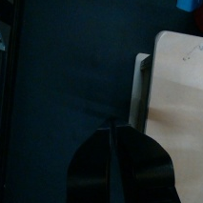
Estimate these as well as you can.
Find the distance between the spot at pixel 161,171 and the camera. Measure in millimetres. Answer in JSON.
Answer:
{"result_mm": 70}
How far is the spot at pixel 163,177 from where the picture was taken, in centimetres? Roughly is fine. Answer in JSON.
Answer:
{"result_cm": 7}
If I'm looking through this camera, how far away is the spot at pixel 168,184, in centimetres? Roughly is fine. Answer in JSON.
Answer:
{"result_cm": 7}
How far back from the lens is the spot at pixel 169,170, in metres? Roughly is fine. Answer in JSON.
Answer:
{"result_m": 0.07}
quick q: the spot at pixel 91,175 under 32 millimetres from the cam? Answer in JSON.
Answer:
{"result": false}
